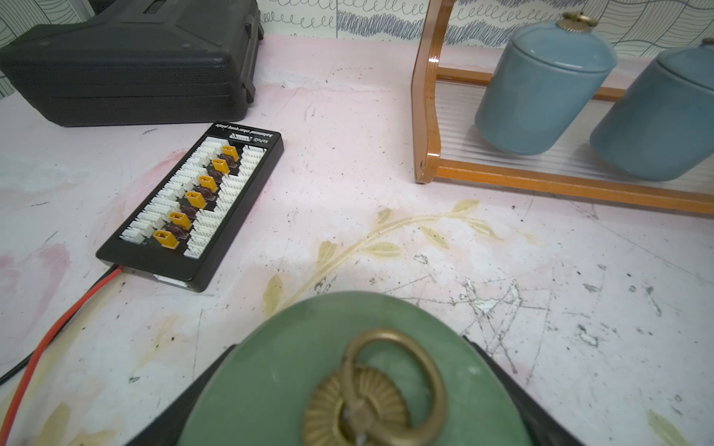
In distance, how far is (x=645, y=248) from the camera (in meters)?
0.202

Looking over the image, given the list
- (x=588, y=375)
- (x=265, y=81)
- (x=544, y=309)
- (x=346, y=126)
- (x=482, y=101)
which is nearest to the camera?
(x=588, y=375)

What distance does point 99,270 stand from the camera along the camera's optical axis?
0.168 m

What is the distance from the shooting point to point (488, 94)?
227mm

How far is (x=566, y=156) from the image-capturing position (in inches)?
9.56

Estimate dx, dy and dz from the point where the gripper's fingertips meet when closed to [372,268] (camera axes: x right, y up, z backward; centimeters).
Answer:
(1.4, 1.6, -8.5)

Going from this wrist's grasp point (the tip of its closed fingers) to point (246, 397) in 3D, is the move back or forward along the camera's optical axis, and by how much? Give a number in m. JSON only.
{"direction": "back", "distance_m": 0.033}

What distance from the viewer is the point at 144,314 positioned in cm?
15.4

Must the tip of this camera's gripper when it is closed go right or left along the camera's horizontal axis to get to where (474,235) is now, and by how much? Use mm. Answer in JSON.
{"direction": "right", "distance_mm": 98}

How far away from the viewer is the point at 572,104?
192 millimetres

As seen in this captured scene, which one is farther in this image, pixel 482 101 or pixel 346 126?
pixel 346 126

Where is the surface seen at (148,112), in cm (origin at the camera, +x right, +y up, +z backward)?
(-19.8, 9.5, -24.4)

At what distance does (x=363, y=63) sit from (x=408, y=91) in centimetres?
9.2

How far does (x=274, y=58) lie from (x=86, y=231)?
29.6cm

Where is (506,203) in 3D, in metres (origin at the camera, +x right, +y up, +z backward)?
(0.137, 0.011, -0.222)

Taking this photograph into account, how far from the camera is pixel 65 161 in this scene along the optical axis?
223 millimetres

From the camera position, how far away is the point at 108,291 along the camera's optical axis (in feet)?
0.527

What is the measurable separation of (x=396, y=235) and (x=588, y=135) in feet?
0.813

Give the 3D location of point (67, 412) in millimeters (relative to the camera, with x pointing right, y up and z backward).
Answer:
(-142, -92, -125)

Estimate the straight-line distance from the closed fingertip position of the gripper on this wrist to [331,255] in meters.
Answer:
0.094

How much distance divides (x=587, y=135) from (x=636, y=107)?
0.066m

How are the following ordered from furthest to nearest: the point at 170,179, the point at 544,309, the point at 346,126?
the point at 346,126 → the point at 170,179 → the point at 544,309

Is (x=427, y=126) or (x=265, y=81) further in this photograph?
(x=265, y=81)

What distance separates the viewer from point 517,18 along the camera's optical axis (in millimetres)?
428

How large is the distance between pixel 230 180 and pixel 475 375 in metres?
0.197

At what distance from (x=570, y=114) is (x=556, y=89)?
31 millimetres
